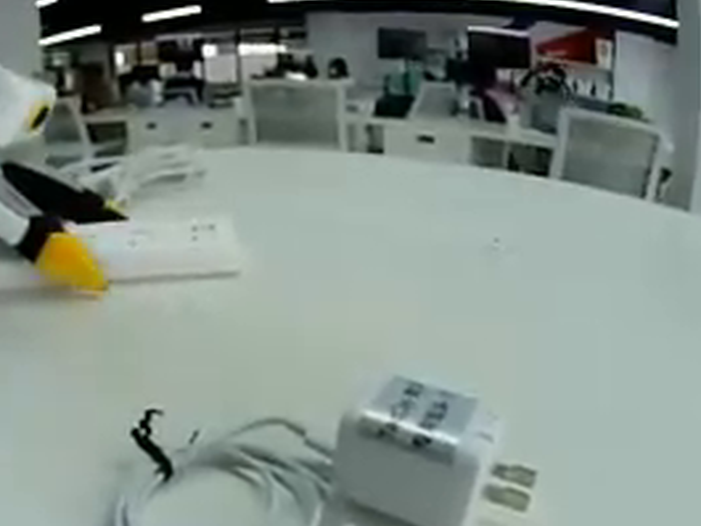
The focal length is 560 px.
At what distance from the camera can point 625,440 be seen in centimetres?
24.4

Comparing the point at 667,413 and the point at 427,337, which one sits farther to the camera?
the point at 427,337

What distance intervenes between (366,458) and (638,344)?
270 mm

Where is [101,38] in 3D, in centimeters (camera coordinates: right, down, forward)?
(-246.3, -252.0, 524.7)

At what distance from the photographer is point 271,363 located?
285 mm

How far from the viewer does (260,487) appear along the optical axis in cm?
18.3

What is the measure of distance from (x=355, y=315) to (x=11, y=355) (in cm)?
21.0

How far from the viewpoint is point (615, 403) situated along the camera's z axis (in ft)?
0.923

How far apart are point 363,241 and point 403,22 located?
5.319 m

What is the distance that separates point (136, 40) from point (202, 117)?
3.144 meters

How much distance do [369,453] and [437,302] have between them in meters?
0.229

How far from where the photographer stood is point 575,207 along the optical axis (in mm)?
761

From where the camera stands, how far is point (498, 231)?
1.925 ft

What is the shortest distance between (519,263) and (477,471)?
13.99 inches

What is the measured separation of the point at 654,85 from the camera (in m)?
4.682

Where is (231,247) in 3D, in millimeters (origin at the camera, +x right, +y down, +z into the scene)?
(-88, -12, 411)

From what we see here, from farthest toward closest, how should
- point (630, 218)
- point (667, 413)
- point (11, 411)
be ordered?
point (630, 218) > point (667, 413) > point (11, 411)

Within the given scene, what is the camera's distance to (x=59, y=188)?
1.394 ft

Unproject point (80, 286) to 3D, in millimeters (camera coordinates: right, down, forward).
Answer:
(-191, 13, 368)

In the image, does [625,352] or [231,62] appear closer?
[625,352]

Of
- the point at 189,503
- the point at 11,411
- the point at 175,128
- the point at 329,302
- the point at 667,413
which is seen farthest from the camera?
the point at 175,128

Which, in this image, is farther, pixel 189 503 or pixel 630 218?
pixel 630 218

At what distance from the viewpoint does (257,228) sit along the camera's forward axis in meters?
0.540
